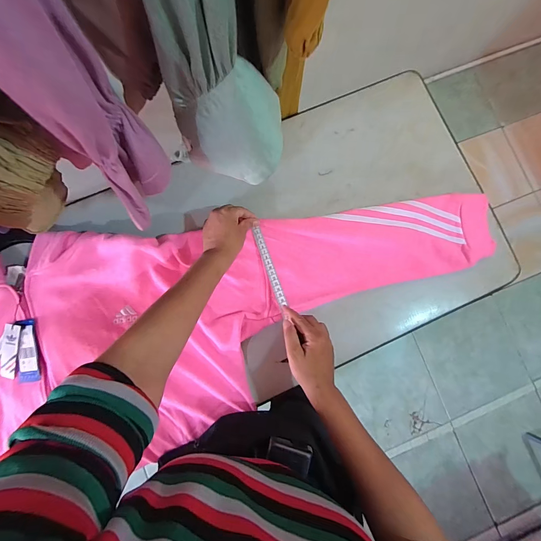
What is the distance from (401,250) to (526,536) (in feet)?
4.709

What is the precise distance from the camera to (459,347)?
1.243 m

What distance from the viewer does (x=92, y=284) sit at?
47.7cm

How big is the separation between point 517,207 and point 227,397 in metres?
1.551

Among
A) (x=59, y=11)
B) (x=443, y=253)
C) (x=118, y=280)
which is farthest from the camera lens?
(x=443, y=253)

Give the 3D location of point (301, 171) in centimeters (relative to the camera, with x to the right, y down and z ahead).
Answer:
(5.5, -17.9, 54.2)

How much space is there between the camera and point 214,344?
19.24 inches

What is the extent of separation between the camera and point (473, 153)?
1.357 m

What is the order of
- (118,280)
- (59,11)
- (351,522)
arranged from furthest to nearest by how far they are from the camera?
(118,280) > (351,522) > (59,11)

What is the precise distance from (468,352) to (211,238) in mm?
1270

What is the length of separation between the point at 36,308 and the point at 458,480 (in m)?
1.530

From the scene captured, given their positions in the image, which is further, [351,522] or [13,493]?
[351,522]

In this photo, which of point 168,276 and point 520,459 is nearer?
point 168,276

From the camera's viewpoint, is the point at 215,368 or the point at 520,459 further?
the point at 520,459

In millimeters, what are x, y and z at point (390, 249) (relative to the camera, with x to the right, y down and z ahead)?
(215, -38, 537)

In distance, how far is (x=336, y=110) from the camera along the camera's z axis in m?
0.565

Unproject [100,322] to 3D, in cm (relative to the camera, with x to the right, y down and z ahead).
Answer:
(-27.3, 8.4, 48.1)

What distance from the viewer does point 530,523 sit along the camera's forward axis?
115.1cm

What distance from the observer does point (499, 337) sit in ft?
4.130

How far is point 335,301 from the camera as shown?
20.57 inches

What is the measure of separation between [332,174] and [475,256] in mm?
290

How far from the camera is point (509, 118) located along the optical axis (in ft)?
4.321

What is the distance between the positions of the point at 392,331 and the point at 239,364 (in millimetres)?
278
